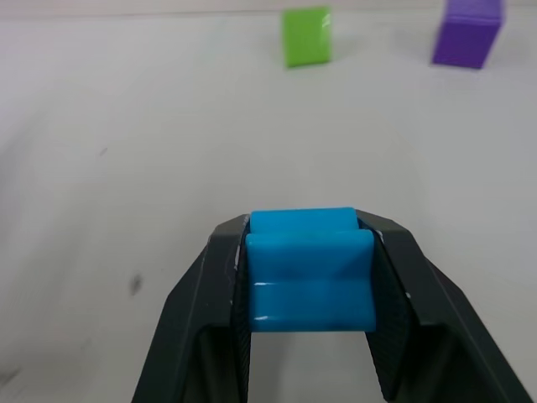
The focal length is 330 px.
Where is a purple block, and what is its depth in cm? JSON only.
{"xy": [471, 27], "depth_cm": 18.7}
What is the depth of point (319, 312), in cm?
7.1
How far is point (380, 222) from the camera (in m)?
0.079
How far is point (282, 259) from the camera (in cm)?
7.3
